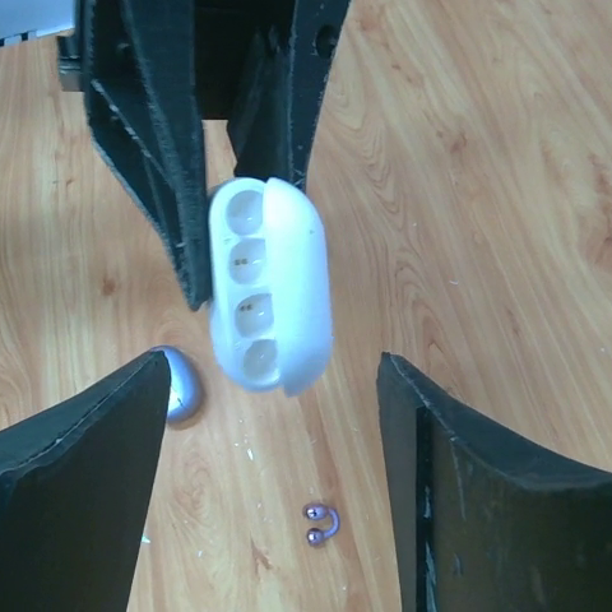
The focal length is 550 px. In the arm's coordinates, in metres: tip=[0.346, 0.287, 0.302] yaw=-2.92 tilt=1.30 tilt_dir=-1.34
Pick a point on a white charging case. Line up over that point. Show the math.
White charging case: pixel (270, 287)
Spot straight below the gripper: (272, 385)
Gap right in the image ≈ 0.001 m
Gap up in the image ≈ 0.025 m
Image right, in the arm's axes = (cos(yaw), sin(yaw)) = (cos(-2.92), sin(-2.92)) = (-0.976, -0.220)
Image up, in the arm's axes = (-sin(yaw), cos(yaw)) = (0.220, -0.976)
Move = gap right × image right + gap up × image up = 0.001 × (-0.976, -0.220) + 0.025 × (0.220, -0.976) = (0.005, -0.025) m
Target = tip + move = (0.346, 0.287) + (0.005, -0.025) = (0.351, 0.262) m
Length of the move = √(0.005² + (-0.025)²) = 0.025 m
Already lined up (within 0.02 m)? 0.025 ≥ 0.02, so no
